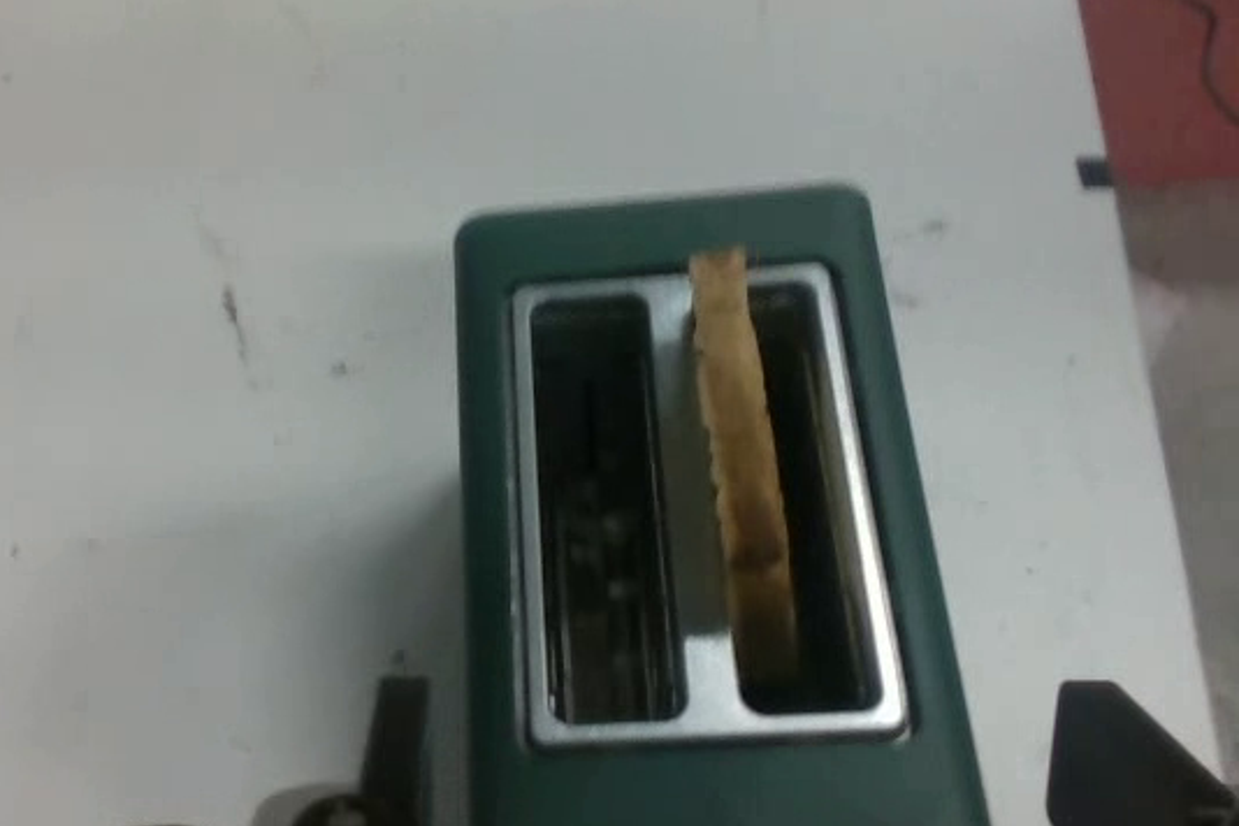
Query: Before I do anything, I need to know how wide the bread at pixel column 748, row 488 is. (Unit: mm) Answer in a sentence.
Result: The breadth of the bread at pixel column 748, row 488 is about 16 mm.
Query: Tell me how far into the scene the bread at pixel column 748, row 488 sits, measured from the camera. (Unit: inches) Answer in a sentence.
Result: Looking through the camera, the bread at pixel column 748, row 488 is about 13.0 in away.
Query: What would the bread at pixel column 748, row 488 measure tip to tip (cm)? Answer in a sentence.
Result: The longest visible dimension of the bread at pixel column 748, row 488 is 11.4 cm.
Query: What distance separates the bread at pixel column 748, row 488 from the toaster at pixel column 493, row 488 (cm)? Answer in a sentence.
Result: The straight-line distance between the bread at pixel column 748, row 488 and the toaster at pixel column 493, row 488 is 8.6 cm.
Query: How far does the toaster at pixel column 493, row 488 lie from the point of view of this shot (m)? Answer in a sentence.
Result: The camera is separated from the toaster at pixel column 493, row 488 by 0.391 m.
